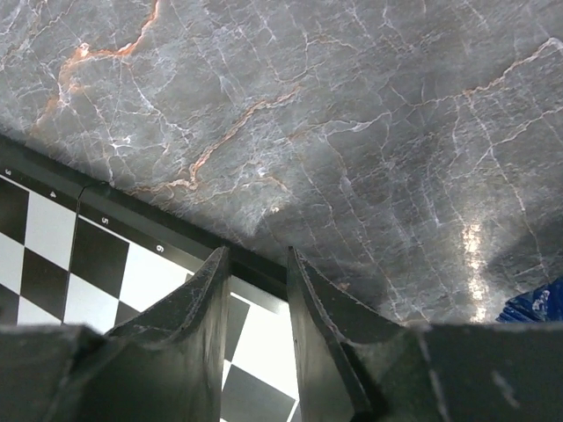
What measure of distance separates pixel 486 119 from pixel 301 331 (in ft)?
0.304

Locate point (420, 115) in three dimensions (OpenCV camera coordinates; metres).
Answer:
(0.048, -0.033, 0.135)

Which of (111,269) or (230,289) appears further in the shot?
(111,269)

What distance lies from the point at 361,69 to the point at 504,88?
0.046 metres

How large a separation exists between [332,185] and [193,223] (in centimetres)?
6.8

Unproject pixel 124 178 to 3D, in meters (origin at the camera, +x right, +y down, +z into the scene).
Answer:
(-0.077, -0.016, 0.183)

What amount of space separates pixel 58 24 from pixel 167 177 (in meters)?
0.092

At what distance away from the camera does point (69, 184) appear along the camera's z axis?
0.176 metres

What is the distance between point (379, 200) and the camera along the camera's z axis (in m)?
0.146

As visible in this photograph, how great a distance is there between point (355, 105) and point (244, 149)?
49 mm

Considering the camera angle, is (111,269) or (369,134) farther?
(111,269)

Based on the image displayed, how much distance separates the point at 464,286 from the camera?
5.61 inches

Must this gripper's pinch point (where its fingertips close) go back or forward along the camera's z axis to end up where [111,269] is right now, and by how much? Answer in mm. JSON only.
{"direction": "forward", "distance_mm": 28}

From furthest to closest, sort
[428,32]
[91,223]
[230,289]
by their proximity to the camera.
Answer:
[91,223] > [230,289] > [428,32]

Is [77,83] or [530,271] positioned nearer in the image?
[530,271]

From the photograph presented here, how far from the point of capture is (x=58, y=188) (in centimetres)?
17.8

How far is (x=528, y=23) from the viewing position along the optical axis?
0.120 meters

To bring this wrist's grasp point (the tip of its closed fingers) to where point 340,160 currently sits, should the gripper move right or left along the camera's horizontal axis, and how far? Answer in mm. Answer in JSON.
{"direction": "right", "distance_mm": 32}

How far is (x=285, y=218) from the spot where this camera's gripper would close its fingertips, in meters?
0.021

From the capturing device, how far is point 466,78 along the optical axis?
0.420 ft

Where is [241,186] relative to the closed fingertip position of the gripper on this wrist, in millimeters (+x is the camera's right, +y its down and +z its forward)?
(-8, -28, 14)

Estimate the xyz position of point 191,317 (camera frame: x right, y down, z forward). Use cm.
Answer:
(-2.0, 2.3, 8.1)

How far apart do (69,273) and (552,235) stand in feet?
0.681

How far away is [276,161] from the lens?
0.511 ft

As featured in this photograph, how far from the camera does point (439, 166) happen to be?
136mm

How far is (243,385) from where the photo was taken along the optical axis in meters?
0.166

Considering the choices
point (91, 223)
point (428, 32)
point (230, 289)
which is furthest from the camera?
point (91, 223)
